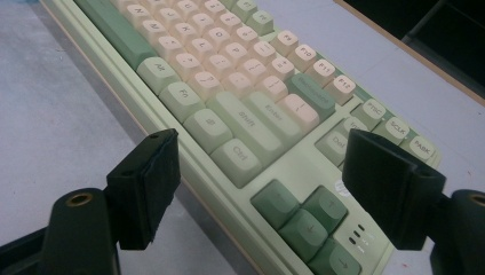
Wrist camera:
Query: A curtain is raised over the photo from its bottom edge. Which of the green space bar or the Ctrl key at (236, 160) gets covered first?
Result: the Ctrl key
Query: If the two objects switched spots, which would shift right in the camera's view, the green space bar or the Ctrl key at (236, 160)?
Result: the green space bar
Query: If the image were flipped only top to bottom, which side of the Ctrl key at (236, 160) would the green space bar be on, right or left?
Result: left
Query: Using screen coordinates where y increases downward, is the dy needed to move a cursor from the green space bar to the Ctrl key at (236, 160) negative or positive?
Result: positive
